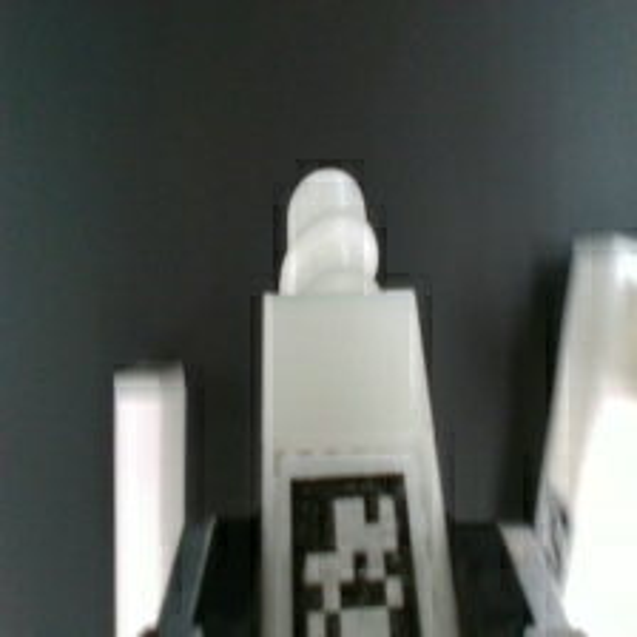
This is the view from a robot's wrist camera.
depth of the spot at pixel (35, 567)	239 mm
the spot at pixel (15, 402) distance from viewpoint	234 mm
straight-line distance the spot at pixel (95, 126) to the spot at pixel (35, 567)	135 mm
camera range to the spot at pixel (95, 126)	225 mm
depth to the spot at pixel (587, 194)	219 mm
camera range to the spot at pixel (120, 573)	212 mm
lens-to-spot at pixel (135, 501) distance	210 mm
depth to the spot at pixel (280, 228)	225 mm
